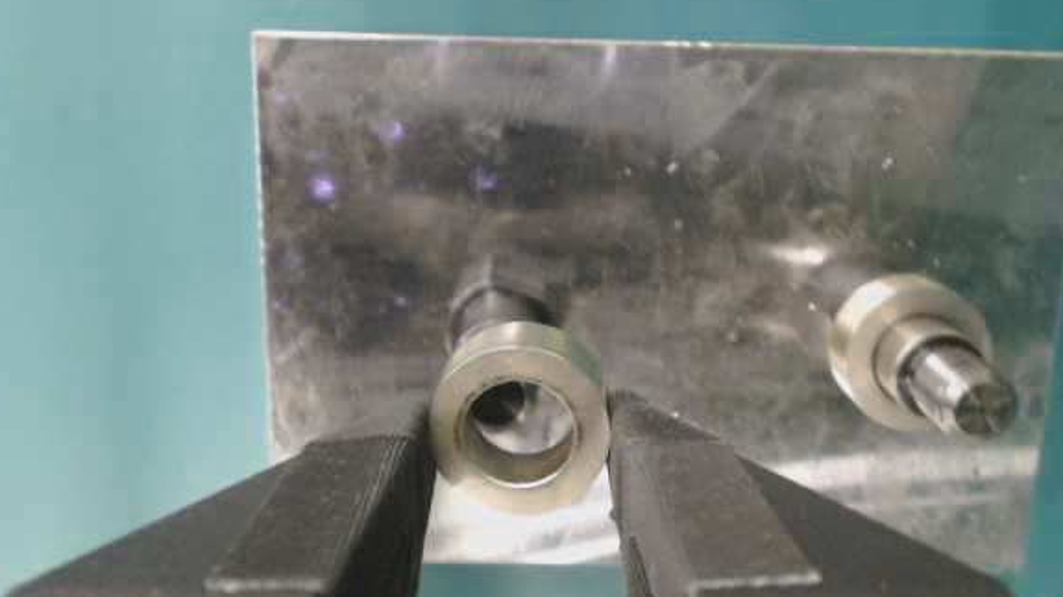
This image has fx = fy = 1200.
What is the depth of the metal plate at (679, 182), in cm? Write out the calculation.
Actual span ≈ 14.5 cm
Edges: (267, 285), (1056, 312)
Span in pixels = √((1056 − 267)² + (312 − 285)²) = 789 px
Distance from the camera = focal length × actual span ÷ span in pixels = 1200 × 14.5 ÷ 789 = 22.1 cm
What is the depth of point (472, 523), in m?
0.232
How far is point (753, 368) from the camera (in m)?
0.224
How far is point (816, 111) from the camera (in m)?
0.211
